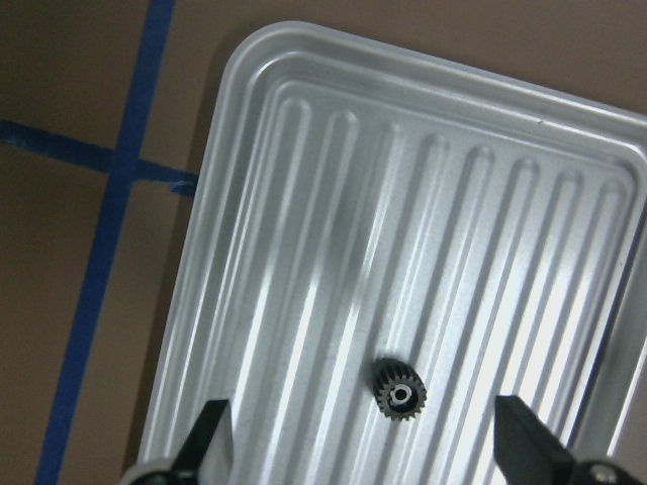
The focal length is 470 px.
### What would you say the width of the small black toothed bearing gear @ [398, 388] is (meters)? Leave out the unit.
0.021

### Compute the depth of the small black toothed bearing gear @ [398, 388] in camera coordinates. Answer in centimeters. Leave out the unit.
19.9

